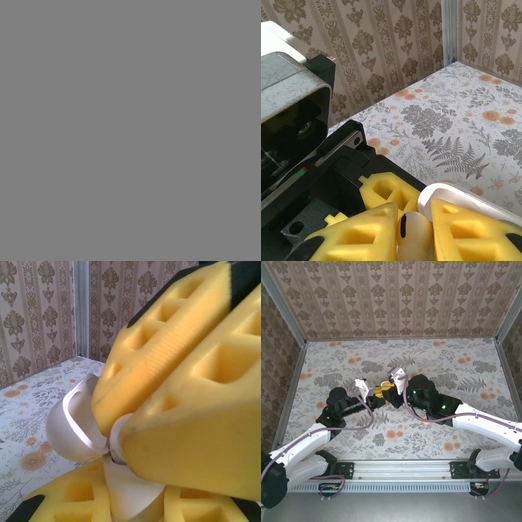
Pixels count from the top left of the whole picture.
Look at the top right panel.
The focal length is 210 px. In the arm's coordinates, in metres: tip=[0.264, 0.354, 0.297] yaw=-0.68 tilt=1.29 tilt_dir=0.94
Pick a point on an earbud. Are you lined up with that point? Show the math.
Earbud: pixel (416, 234)
Where the gripper would land if it went straight down: (414, 213)
Error right in the picture ≈ 0.001 m
Error up in the picture ≈ -0.014 m
Picture right, in the arm's axes = (cos(yaw), sin(yaw)) = (cos(-0.68), sin(-0.68)) = (0.778, -0.629)
Picture up, in the arm's axes = (-sin(yaw), cos(yaw)) = (0.629, 0.778)
Move = error right × picture right + error up × picture up = 0.001 × (0.778, -0.629) + (-0.014) × (0.629, 0.778) = (-0.008, -0.012) m
New position = tip + move = (0.264, 0.354) + (-0.008, -0.012) = (0.256, 0.342) m
Length of the move = √((-0.008)² + (-0.012)²) = 0.014 m
Lined up (within 0.02 m)? 0.014 < 0.02, so yes
